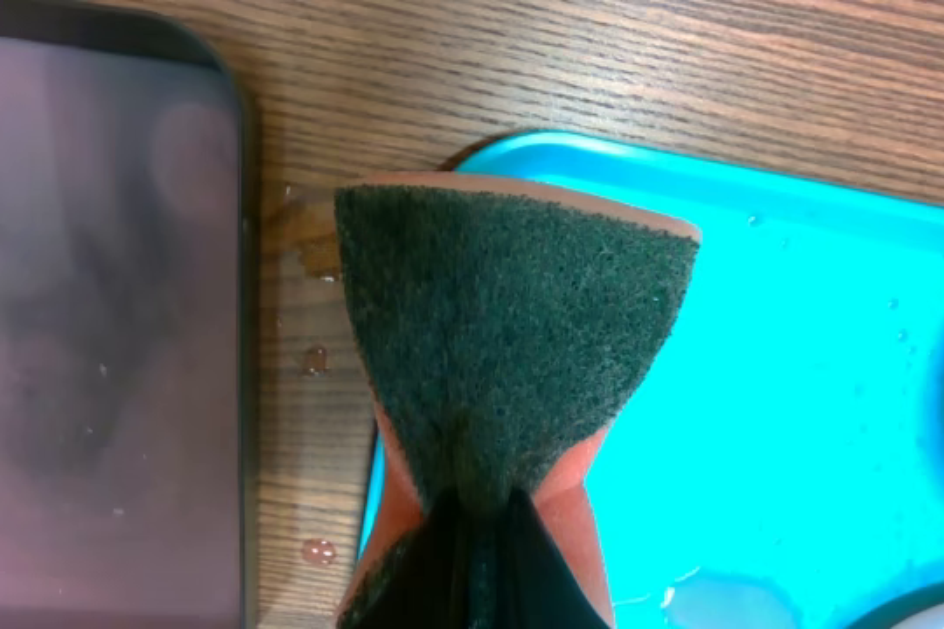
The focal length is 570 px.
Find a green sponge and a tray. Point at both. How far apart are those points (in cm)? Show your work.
Green sponge: at (516, 290), depth ~ 8.6 cm
Tray: at (784, 495), depth ~ 25.4 cm
Offset across the image ~ 15.6 cm
Depth offset = 25.4 - 8.6 = 16.8 cm
Distance = sqrt(offset across the image**2 + depth offset**2) = sqrt(15.6**2 + 16.8**2) = 22.9 cm
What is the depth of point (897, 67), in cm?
20.4
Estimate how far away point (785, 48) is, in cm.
20.0
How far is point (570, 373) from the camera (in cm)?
8.7
